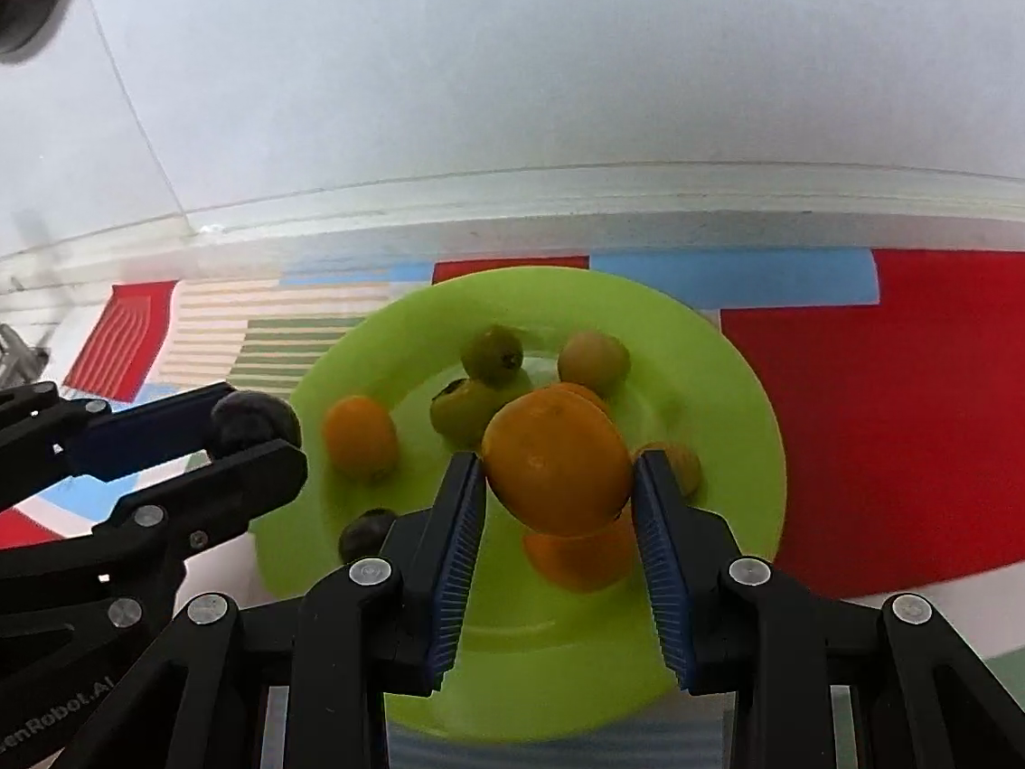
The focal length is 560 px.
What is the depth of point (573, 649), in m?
0.165
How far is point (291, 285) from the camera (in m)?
0.314
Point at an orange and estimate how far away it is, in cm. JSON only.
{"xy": [557, 460], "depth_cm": 11.4}
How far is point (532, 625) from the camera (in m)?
0.176
